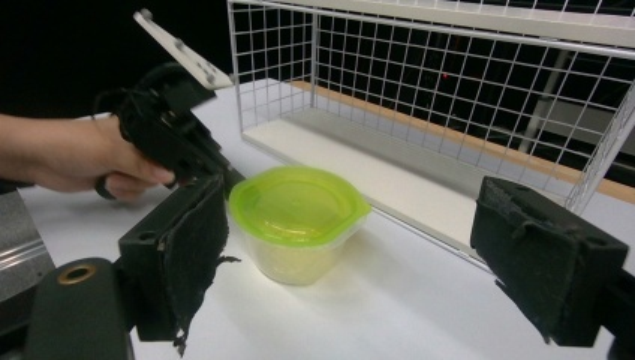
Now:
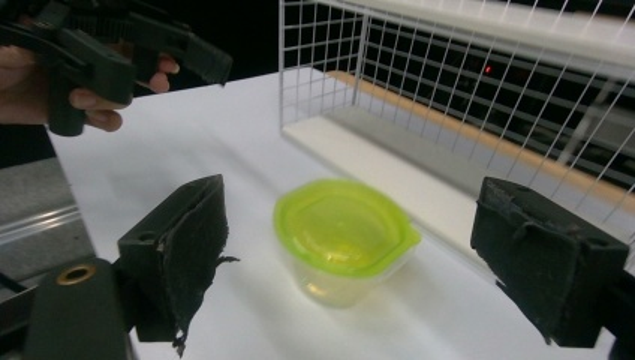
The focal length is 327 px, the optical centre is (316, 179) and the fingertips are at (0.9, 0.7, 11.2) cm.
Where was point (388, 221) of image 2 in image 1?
[340, 197]
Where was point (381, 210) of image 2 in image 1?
[333, 189]
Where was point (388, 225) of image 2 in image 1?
[340, 201]
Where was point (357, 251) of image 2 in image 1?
[311, 225]
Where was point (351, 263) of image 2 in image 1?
[305, 235]
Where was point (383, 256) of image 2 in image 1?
[334, 227]
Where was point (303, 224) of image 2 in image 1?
[260, 206]
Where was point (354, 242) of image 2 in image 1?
[308, 217]
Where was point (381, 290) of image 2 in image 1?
[340, 265]
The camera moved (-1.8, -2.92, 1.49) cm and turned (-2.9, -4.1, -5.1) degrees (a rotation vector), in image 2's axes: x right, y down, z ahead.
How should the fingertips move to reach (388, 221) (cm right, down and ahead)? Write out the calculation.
In image 1: (340, 197)
Lens distortion: small
Corrected for the turn = (340, 197) rotated by (2.9, 4.1, 5.1) degrees = (363, 184)
Disparity in y = 184 - 221 = -37 px
Pixels from centre = 184 - 179 = 5 px
Depth = (focal length * move down - pixels from centre * move ahead) / disparity = (327 * (-2.92) - 5 * 1.49) / (-37) = (-954.84 - 7.45) / (-37) = -962.29 / (-37) = 26.0 cm
Right of the camera = (x - centre x) * depth / focal length = (388 - 316) * 26.0 / 327 = 5.7 cm
Down from the camera = (y - centre y) * depth / focal length = (221 - 179) * 26.0 / 327 = 3.3 cm
Offset = (right, down, depth) - fingertips = (5.7, 3.3, 26.0) - (0.9, 0.7, 11.2) = (4.8, 2.6, 14.8) cm
Between the fingers? no
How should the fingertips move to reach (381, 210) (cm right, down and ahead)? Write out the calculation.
In image 1: (333, 189)
Lens distortion: small
Corrected for the turn = (333, 189) rotated by (2.9, 4.1, 5.1) degrees = (356, 175)
Disparity in y = 175 - 210 = -35 px
Pixels from centre = 175 - 179 = -4 px
Depth = (focal length * move down - pixels from centre * move ahead) / disparity = (327 * (-2.92) - (-4) * 1.49) / (-35) = (-954.84 - (-5.96)) / (-35) = -948.88 / (-35) = 27.1 cm
Right of the camera = (x - centre x) * depth / focal length = (381 - 316) * 27.1 / 327 = 5.4 cm
Down from the camera = (y - centre y) * depth / focal length = (210 - 179) * 27.1 / 327 = 2.6 cm
Offset = (right, down, depth) - fingertips = (5.4, 2.6, 27.1) - (0.9, 0.7, 11.2) = (4.5, 1.9, 15.9) cm
Between the fingers? no
